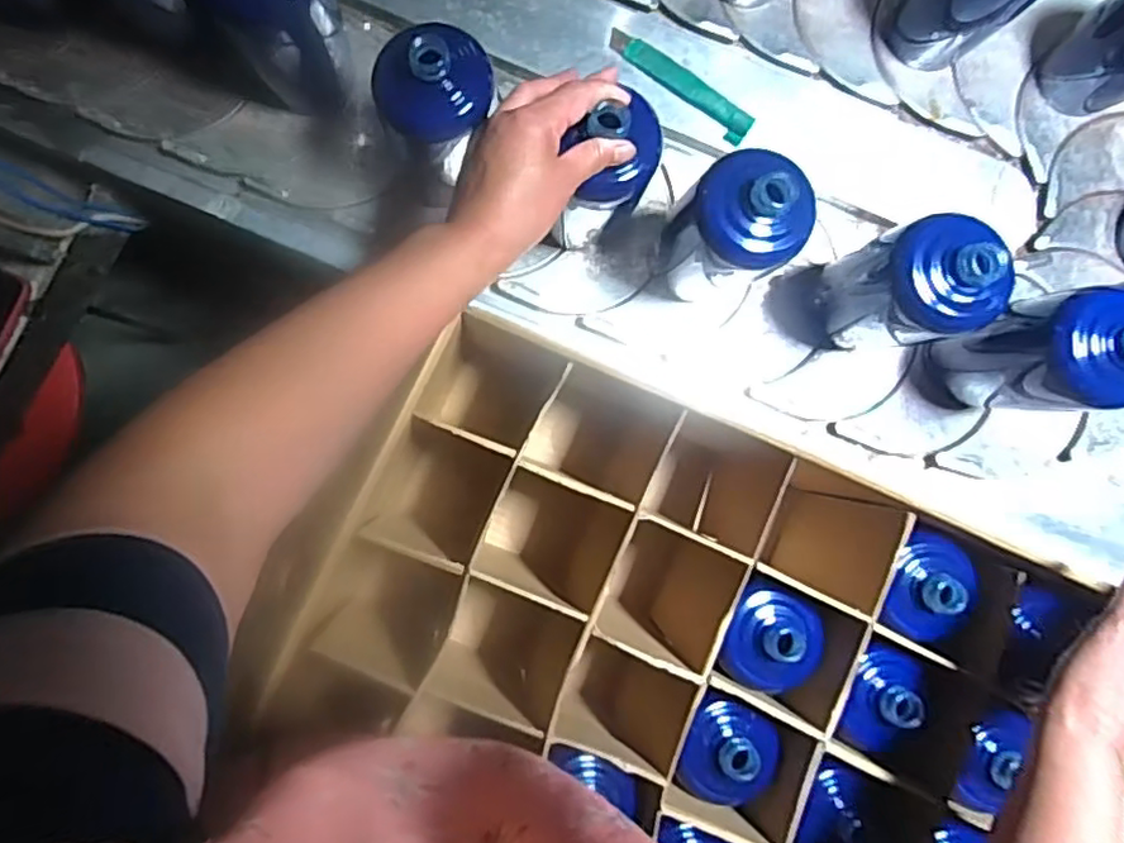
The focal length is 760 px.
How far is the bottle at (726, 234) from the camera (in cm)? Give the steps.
Opposite edges: (666, 225), (814, 225)
Real size ≈ 11.0 cm
Size in pixels = 814 - 666 = 148 px
Depth = focal length * real size / size in pixels = 760 * 11.0 / 148 = 56.5 cm
